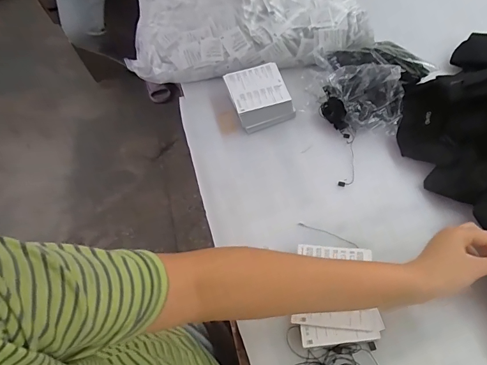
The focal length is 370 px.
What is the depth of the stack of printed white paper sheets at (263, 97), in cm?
63.6
